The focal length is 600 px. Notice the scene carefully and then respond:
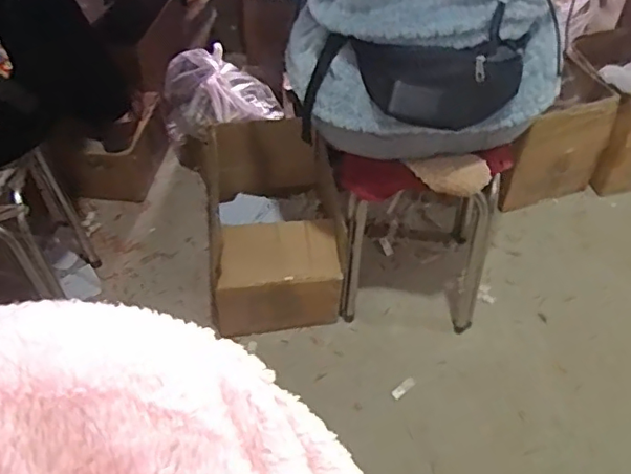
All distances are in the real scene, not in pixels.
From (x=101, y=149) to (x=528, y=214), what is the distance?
113.3 centimetres

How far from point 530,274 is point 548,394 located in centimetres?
32.2

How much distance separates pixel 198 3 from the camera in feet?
7.55

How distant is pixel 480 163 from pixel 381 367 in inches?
19.95

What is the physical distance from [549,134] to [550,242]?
275 millimetres

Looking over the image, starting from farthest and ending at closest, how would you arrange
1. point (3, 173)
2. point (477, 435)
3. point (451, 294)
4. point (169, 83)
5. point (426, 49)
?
point (169, 83)
point (451, 294)
point (477, 435)
point (3, 173)
point (426, 49)

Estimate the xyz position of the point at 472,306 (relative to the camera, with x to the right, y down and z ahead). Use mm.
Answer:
(359, 160, 1365)

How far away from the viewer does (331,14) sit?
88.8 cm

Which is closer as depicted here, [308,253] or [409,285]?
[308,253]

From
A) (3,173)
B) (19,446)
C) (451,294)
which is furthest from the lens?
(451,294)

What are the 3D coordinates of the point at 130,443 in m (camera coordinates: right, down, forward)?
(-0.051, 0.057, 0.165)

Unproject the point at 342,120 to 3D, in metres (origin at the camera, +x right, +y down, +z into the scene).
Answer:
(0.043, -0.190, 0.966)

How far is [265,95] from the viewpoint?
1.66 m

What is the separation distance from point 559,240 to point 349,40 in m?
0.92

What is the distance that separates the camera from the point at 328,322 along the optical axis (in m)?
1.36

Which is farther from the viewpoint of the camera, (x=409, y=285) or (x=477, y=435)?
(x=409, y=285)

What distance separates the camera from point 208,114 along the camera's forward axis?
1.55 m

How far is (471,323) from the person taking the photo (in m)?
1.37

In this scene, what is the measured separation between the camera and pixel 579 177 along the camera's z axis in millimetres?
1611

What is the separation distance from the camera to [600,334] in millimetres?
1368

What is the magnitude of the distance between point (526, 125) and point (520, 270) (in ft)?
1.83

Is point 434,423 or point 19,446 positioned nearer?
point 19,446

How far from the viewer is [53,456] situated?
0.16 metres
